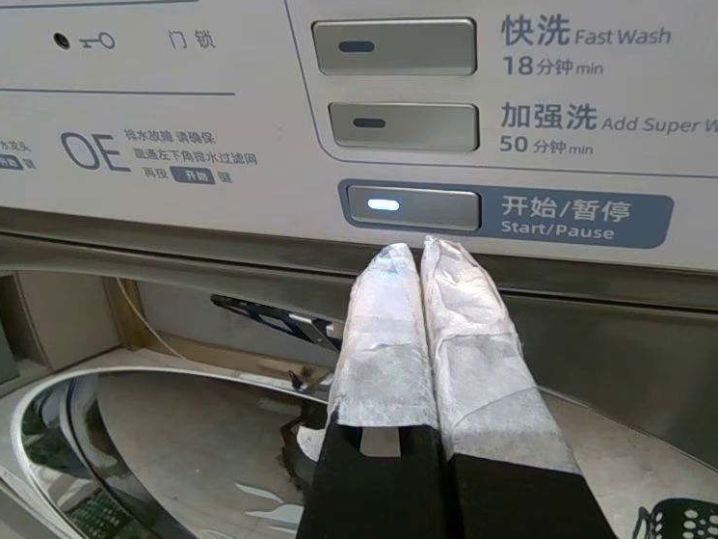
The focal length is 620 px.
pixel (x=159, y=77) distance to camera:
0.134 m
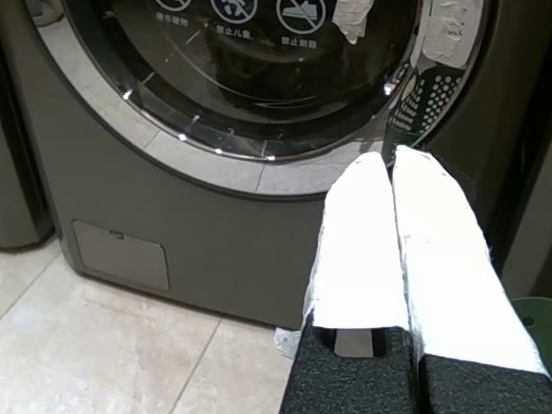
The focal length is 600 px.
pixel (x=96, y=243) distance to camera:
1.006 m
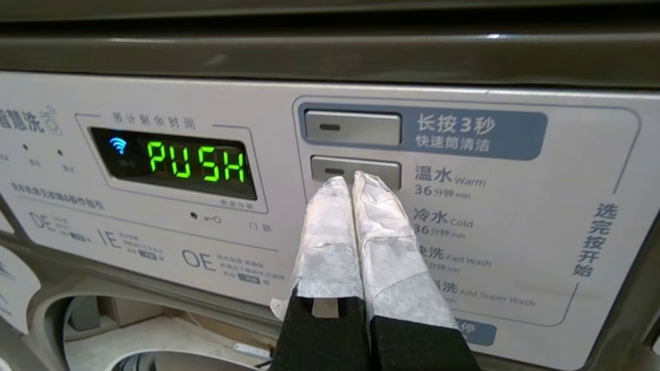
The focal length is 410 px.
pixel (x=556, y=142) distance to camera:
0.111 m
